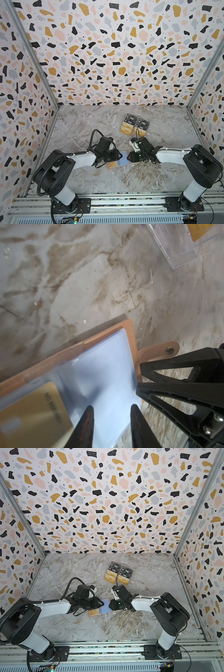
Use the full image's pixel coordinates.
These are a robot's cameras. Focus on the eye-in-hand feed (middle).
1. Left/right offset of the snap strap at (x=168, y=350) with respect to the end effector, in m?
0.067 to the right
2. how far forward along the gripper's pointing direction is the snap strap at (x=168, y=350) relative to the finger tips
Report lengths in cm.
6.8
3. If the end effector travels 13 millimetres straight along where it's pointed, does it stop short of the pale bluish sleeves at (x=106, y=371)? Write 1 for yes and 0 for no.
1
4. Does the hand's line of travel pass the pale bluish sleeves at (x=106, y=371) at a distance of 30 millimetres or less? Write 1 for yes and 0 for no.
1
